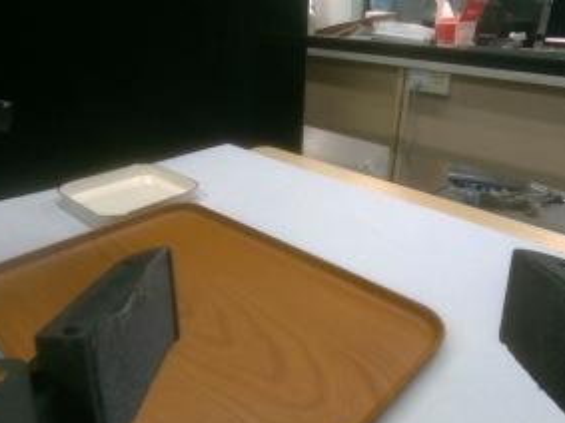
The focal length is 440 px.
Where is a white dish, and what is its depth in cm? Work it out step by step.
Location: (106, 196)
Edges: (65, 208), (185, 176)
Size in the image = √((185 - 65)² + (208 - 176)²) = 124 px
Physical size ≈ 16.7 cm
Distance = focal length · physical size / size in the image = 440 · 16.7 / 124 = 59.3 cm
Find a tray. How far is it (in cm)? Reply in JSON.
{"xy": [304, 346], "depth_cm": 34.6}
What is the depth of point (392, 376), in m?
0.321
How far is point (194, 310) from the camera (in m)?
0.384
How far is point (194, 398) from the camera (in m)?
0.298
